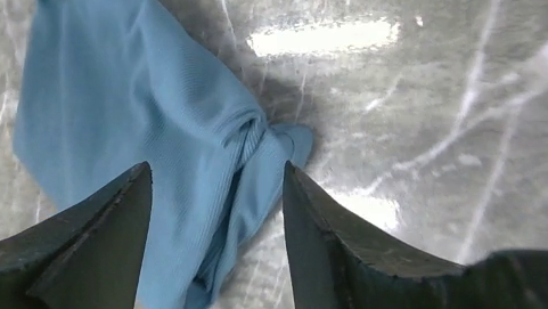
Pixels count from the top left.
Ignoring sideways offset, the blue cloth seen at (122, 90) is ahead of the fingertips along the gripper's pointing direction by 0.104 m.
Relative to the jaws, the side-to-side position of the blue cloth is 0.061 m to the left.
